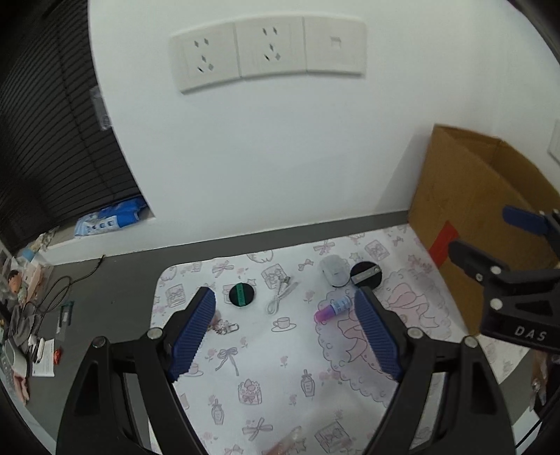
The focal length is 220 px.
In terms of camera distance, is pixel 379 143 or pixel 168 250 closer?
pixel 379 143

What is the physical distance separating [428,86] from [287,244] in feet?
1.297

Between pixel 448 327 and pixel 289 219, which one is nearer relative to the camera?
pixel 448 327

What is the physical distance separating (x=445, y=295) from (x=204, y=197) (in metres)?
0.460

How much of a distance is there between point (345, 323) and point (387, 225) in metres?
0.234

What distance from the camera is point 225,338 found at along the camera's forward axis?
11.24 inches

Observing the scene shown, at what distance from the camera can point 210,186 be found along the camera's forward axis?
0.338m

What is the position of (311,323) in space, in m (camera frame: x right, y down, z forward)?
(0.039, 0.135, 0.296)

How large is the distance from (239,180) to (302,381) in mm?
318

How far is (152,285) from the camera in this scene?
1.168ft

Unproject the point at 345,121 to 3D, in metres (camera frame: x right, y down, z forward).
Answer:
(0.092, -0.167, 0.287)

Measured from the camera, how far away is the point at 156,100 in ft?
0.712

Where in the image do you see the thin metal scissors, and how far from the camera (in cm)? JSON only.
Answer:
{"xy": [281, 296], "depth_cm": 32.7}

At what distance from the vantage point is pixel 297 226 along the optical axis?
0.434 m

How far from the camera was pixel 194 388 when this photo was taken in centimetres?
22.9

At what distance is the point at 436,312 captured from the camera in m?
0.274

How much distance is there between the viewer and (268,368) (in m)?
0.253

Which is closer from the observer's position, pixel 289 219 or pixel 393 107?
pixel 393 107
